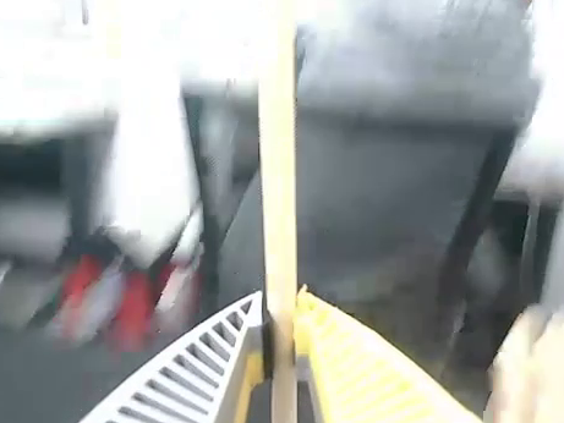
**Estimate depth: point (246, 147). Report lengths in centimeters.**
roughly 76 cm

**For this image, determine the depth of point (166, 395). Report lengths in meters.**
roughly 0.09 m

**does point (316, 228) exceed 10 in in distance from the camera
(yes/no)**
yes

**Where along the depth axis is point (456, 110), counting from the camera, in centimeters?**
roughly 68 cm

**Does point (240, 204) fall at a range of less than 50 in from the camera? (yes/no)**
yes

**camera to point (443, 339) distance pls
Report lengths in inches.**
roughly 33 in

